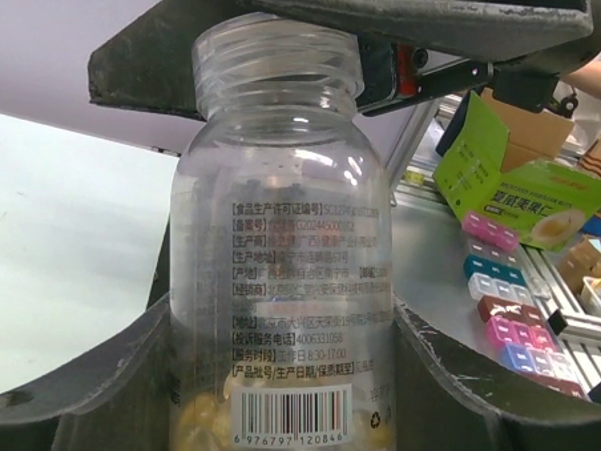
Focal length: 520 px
<question>Calculate the distance from the green carton located at 525,186 to the bottle located at 279,262. Report lengths in inches. Round it. Tell me briefly.</question>
<answer>I'd say 32 inches.</answer>
<question>i need the depth for the bottle located at 279,262
Report lengths in inches. Round it. Tell me briefly.</question>
<answer>Somewhere near 4 inches.</answer>
<question>Which would the camera see as farther away: the green carton located at 525,186 or the spot at 64,249? Tell me briefly.</question>
<answer>The green carton located at 525,186 is further.</answer>
